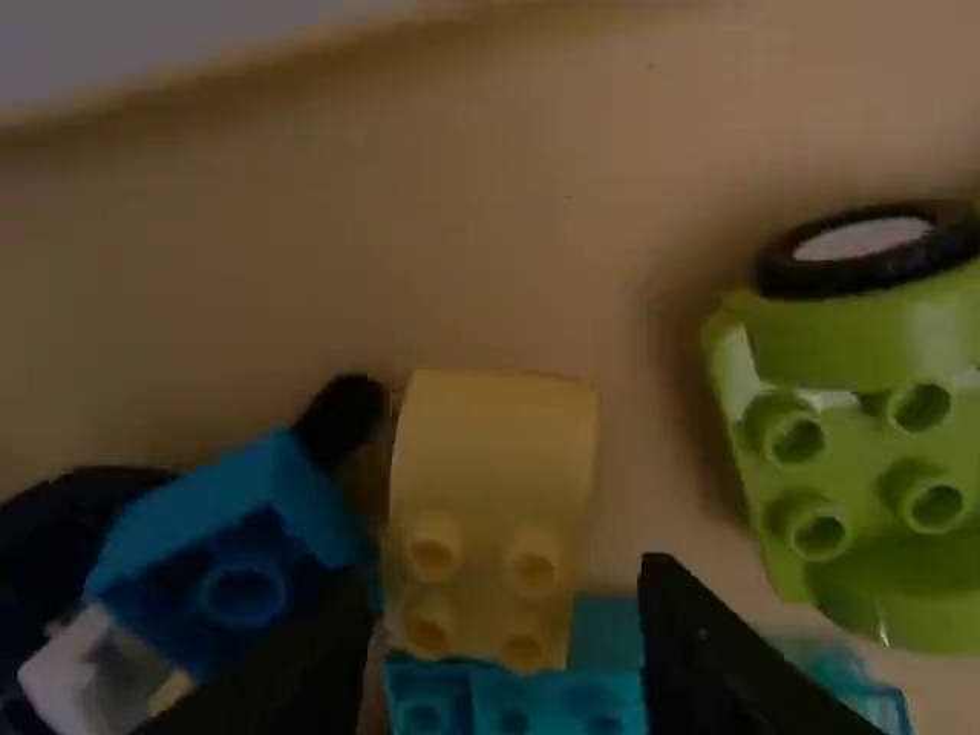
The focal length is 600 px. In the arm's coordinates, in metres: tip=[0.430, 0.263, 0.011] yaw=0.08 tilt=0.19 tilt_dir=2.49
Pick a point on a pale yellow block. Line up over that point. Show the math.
Pale yellow block: at (490, 461)
Going straight down, the gripper lands at: (506, 590)
Error right in the picture ≈ -0.002 m
Error up in the picture ≈ 0.021 m
Picture right, in the arm's axes = (cos(yaw), sin(yaw)) = (cos(0.08), sin(0.08)) = (0.997, 0.080)
Picture up, in the arm's axes = (-sin(yaw), cos(yaw)) = (-0.080, 0.997)
Move = error right * picture right + error up * picture up = -0.002 * (0.997, 0.080) + 0.021 * (-0.080, 0.997) = (-0.004, 0.021) m
Target = tip + move = (0.430, 0.263) + (-0.004, 0.021) = (0.426, 0.284) m
Length of the move = sqrt((-0.004)^2 + 0.021^2) = 0.021 m
Lined up before moving (within 0.02 m)? 0.021 >= 0.02, so no
